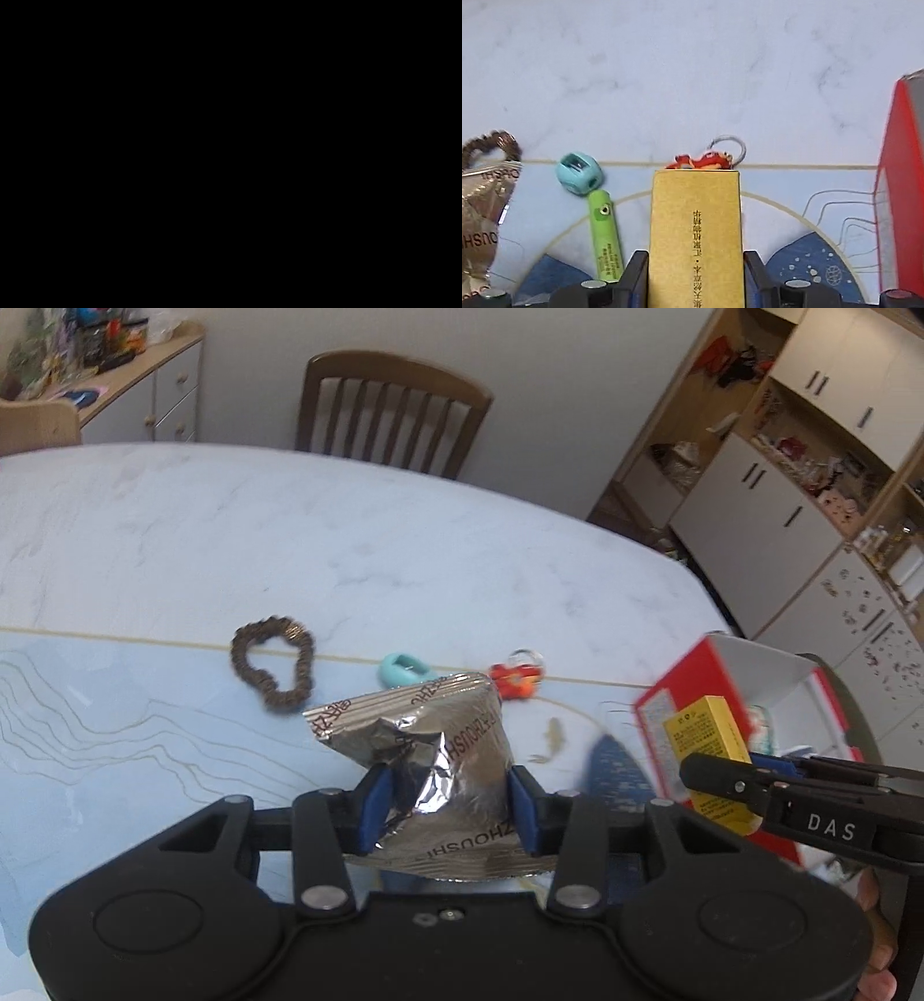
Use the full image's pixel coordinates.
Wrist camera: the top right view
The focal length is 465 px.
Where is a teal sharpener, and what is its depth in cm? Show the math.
Location: (579, 173)
Opposite edges: (562, 185), (597, 161)
Apparent size = √((597 - 562)² + (185 - 161)²) = 42 px
Actual size ≈ 3.3 cm
Depth = focal length · actual size / apparent size = 465 · 3.3 / 42 = 36.5 cm
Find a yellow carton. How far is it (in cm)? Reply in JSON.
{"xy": [697, 272], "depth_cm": 12.6}
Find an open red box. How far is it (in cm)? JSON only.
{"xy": [904, 185], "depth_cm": 21.7}
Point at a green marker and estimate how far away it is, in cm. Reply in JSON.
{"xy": [607, 241], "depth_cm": 30.4}
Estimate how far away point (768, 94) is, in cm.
38.9
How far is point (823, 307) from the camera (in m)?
0.086
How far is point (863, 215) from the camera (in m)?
0.301
